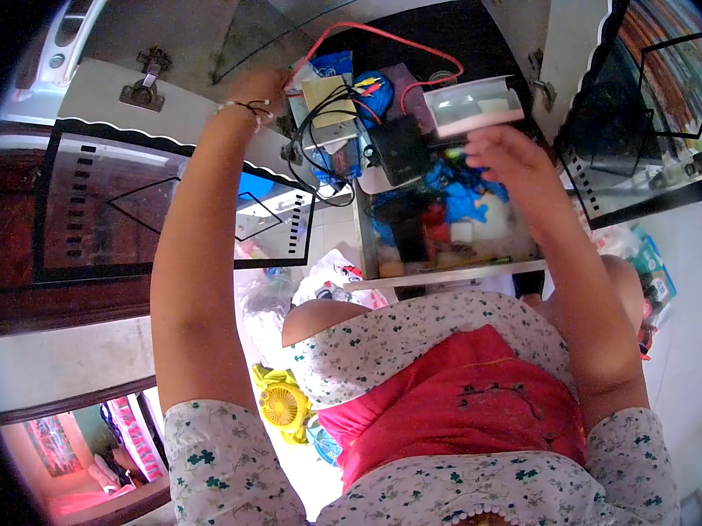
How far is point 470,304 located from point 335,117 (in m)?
0.398

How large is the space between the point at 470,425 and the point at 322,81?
57.1 cm

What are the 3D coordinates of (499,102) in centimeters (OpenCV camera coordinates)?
(24.4, -27.9, 35.0)

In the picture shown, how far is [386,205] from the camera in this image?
0.605 metres

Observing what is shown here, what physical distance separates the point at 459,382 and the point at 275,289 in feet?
2.172

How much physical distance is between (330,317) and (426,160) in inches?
12.49

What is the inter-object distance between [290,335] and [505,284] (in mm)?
545

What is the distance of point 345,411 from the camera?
353 millimetres

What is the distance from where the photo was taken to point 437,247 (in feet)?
1.933

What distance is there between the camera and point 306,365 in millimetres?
359

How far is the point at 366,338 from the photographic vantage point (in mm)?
394

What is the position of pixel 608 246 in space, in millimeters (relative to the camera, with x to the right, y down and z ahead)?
(638, -47, 440)

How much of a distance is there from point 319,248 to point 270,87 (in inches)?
22.21

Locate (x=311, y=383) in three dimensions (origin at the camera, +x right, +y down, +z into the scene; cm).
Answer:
(-6.1, 17.6, 36.6)

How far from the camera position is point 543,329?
0.298 metres

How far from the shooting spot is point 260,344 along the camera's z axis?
86.5 centimetres

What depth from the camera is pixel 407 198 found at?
1.867ft

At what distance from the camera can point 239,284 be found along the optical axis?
915 mm
